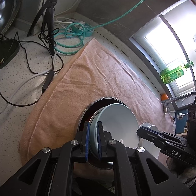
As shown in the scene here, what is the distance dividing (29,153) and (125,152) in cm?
18.6

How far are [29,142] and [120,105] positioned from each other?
19.5 cm

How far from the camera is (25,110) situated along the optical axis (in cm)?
17.3

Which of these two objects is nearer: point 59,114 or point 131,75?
point 59,114

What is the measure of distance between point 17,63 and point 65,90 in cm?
18.7

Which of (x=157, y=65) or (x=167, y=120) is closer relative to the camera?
(x=167, y=120)

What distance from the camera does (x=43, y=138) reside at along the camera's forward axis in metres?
0.153

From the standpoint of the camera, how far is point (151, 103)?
16.45 inches

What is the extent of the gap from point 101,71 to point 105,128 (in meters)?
0.187

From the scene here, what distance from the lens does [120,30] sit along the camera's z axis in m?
0.402

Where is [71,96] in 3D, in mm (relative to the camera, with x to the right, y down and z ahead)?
(-64, -4, 217)

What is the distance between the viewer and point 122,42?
454mm

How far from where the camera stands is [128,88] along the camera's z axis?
34.1 cm

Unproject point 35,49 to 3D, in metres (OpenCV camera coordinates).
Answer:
(-0.207, -0.168, 0.228)

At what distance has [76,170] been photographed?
0.545 feet

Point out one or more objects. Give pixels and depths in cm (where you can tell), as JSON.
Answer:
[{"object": "speckled table", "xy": [12, 90]}, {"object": "pale blue bowl", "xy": [117, 120], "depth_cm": 17.6}, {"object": "peach towel", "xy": [87, 75], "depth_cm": 25.8}]

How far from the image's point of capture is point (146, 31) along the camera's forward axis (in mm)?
429

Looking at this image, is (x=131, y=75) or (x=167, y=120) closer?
(x=131, y=75)
